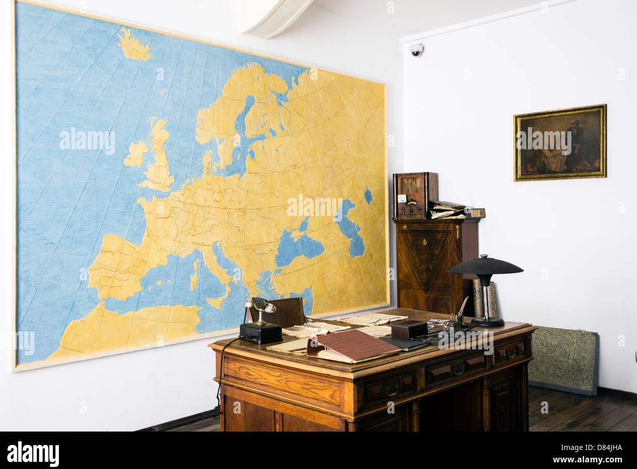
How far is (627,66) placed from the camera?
5.13 m

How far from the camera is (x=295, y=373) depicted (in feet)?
8.92

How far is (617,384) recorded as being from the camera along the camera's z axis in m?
5.21

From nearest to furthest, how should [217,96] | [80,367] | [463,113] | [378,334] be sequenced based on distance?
[378,334] < [80,367] < [217,96] < [463,113]

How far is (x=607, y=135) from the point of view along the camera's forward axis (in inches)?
206

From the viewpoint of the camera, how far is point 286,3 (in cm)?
468

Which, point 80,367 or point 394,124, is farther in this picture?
point 394,124

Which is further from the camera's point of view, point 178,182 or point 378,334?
point 178,182

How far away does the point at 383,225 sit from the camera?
6415mm

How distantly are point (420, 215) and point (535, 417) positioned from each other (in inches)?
94.4

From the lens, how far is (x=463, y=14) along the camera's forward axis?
19.6 feet

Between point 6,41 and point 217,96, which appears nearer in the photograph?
point 6,41

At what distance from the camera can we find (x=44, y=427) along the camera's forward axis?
3.74m

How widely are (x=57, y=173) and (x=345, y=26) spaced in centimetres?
349

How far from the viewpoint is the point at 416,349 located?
2.94 meters

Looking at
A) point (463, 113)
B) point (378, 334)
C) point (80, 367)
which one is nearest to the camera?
point (378, 334)

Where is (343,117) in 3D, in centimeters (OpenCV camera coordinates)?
(26, -123, 589)

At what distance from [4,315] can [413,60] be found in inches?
201

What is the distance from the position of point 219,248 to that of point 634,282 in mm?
3734

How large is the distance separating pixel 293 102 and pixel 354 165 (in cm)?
106

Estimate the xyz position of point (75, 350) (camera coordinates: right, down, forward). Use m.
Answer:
(-1.70, 0.81, 3.92)

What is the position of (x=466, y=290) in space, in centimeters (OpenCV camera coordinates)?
(155, 59, 589)

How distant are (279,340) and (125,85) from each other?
2.34 meters
